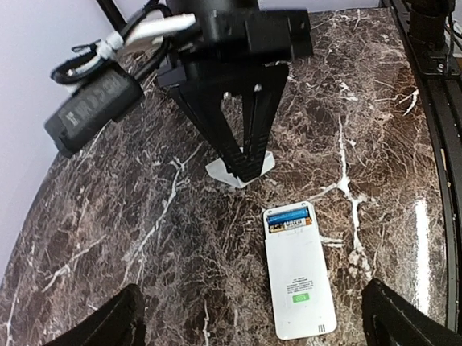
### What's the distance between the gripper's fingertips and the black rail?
0.304 m

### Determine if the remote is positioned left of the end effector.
Nope

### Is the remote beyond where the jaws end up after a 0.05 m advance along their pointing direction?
Yep

